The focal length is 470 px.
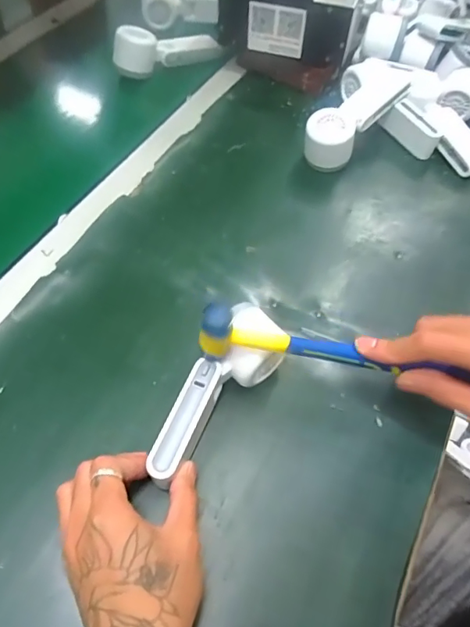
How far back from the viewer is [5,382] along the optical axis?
0.41m

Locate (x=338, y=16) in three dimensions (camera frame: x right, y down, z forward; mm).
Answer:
(128, -370, 596)

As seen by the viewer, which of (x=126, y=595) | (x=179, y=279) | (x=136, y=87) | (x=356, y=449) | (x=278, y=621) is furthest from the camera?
(x=136, y=87)

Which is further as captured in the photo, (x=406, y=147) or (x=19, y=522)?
(x=406, y=147)

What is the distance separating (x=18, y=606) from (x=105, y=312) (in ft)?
0.80

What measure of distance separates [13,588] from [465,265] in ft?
1.67

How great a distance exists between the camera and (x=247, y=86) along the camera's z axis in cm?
68.7

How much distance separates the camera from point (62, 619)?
325mm

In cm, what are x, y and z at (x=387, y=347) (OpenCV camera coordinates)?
(10.9, 2.4, 34.2)

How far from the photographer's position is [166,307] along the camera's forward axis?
46.4 cm

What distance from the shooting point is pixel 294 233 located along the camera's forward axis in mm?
535

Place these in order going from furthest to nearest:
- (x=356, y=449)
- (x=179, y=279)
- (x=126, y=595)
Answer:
(x=179, y=279) > (x=356, y=449) > (x=126, y=595)

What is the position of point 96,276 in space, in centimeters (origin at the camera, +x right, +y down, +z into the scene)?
(-13.9, -3.8, 47.1)

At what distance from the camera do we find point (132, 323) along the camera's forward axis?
0.45 m

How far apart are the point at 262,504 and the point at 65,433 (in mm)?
171

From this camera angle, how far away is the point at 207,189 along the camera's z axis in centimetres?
56.4

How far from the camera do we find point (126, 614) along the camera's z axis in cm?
27.1

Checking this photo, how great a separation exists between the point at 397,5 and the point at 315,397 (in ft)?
2.11

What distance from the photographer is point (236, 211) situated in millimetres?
550

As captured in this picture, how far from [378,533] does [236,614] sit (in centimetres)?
12.1

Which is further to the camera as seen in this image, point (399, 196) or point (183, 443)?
point (399, 196)

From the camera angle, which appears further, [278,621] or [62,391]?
[62,391]

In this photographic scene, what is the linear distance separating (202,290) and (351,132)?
0.27m
